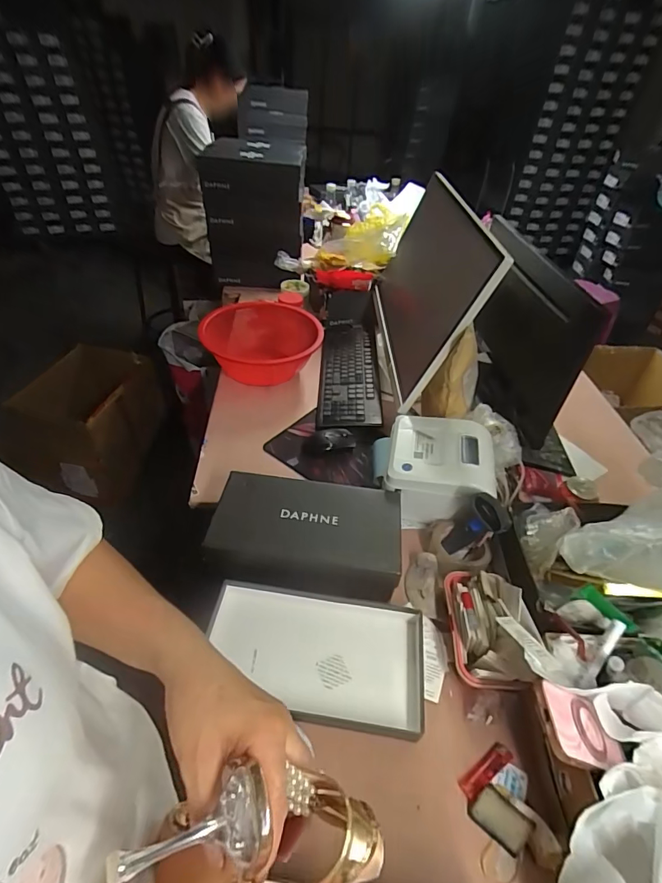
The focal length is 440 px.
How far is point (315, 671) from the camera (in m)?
0.599
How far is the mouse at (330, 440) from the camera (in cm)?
94.0
